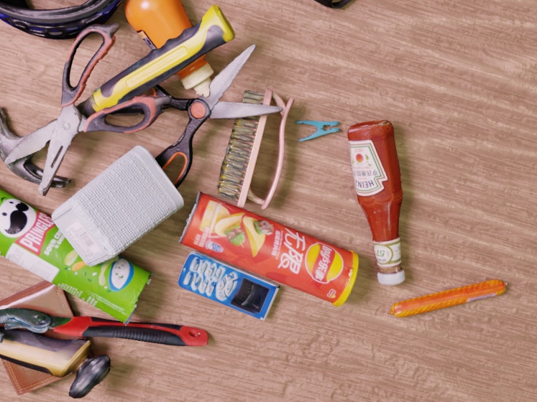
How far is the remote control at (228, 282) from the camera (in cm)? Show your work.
Opposite edges: (182, 266), (273, 303)
True span across the view ~ 12.4 cm
Apparent span = sqrt((273 - 182)**2 + (303 - 266)**2) = 98 px
Focal length ~ 660 px
Depth = focal length * true span / apparent span = 660 * 12.4 / 98 = 83.5 cm
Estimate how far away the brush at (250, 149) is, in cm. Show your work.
Opposite edges: (271, 90), (242, 207)
True span across the view ~ 14.7 cm
Apparent span = sqrt((271 - 242)**2 + (207 - 90)**2) = 121 px
Depth = focal length * true span / apparent span = 660 * 14.7 / 121 = 80.2 cm
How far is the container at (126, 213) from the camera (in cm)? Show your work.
Opposite edges: (69, 242), (164, 171)
True span across the view ~ 13.7 cm
Apparent span = sqrt((164 - 69)**2 + (242 - 171)**2) = 119 px
Depth = focal length * true span / apparent span = 660 * 13.7 / 119 = 76.0 cm
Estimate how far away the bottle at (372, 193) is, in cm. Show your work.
Opposite edges: (369, 121), (395, 285)
True span across the view ~ 20.9 cm
Apparent span = sqrt((395 - 369)**2 + (285 - 121)**2) = 166 px
Depth = focal length * true span / apparent span = 660 * 20.9 / 166 = 83.1 cm
